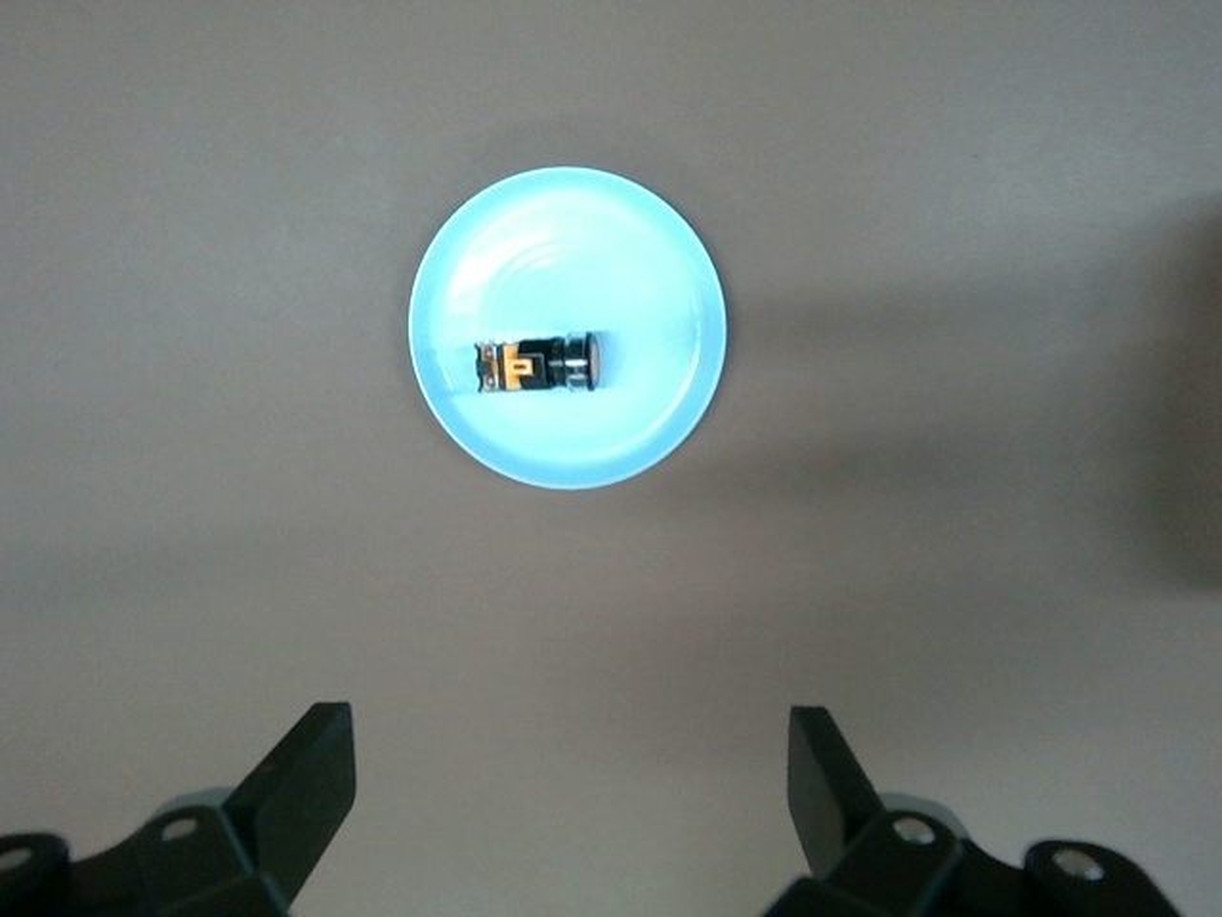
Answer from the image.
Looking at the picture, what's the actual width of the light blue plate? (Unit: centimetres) 18.4 centimeters.
